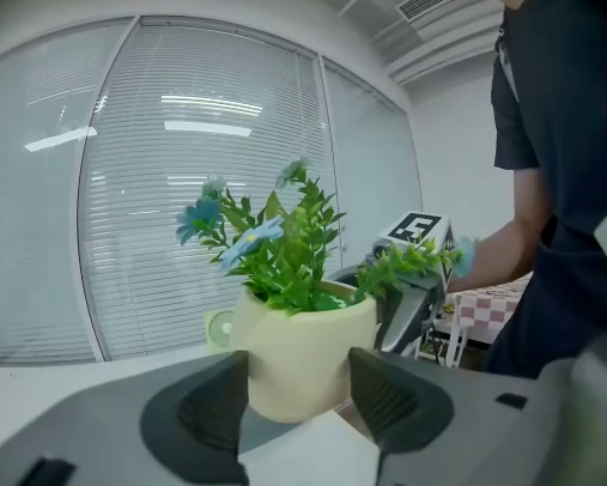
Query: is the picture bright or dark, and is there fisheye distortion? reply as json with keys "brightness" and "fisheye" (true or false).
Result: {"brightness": "bright", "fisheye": true}
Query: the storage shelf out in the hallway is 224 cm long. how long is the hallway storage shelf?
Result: the hallway storage shelf is 224 cm long.
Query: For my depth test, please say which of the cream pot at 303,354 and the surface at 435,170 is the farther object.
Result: the surface at 435,170
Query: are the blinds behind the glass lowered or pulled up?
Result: lowered
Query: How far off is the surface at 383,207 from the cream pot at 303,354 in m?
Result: approx. 0.972 meters
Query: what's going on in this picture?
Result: a gripper is holding a cream pot of artificial-looking blue flowers and green leaves, with a person in dark clothes at the right and glass panels with blinds behind.
